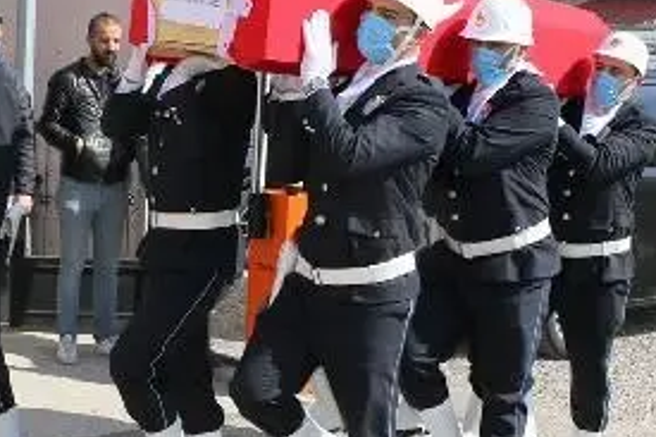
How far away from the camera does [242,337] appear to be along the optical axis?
747cm

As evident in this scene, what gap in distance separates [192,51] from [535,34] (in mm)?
1564

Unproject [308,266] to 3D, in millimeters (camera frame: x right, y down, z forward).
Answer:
(-64, 156, 4258)

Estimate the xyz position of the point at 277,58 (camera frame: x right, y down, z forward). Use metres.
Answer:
(-0.16, -0.52, 4.17)

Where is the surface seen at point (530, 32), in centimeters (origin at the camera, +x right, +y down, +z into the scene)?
(73, -67, 465)

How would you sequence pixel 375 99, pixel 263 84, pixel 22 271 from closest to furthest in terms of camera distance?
pixel 375 99, pixel 263 84, pixel 22 271

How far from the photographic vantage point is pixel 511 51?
462 cm

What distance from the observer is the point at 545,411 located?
21.6 ft

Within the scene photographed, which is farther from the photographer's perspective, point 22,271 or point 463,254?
point 22,271

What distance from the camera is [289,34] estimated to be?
13.8 feet

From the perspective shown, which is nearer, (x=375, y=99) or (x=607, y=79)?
(x=375, y=99)

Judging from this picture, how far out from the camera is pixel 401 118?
4.04m

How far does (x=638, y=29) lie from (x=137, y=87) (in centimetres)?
2330

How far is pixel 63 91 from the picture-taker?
6.85 meters

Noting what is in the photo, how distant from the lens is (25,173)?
5.25 m

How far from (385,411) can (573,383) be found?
1.46 m

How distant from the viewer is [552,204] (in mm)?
5400

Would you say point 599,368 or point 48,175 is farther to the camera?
point 48,175

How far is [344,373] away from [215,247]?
2.57 feet

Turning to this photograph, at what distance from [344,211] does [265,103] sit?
0.66 meters

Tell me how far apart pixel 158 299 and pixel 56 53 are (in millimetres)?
4841

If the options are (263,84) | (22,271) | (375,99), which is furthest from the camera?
(22,271)

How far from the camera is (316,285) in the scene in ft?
13.9
